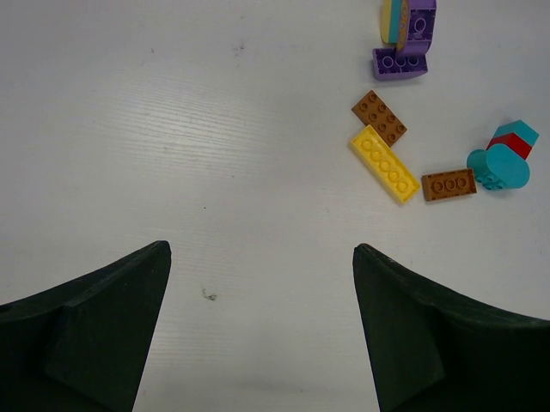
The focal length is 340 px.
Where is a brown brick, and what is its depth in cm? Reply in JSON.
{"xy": [373, 112], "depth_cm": 38.4}
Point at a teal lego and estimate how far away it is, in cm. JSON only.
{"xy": [499, 167], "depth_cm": 38.4}
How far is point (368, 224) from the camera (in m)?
0.385
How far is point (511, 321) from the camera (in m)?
0.064
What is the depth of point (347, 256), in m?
0.379
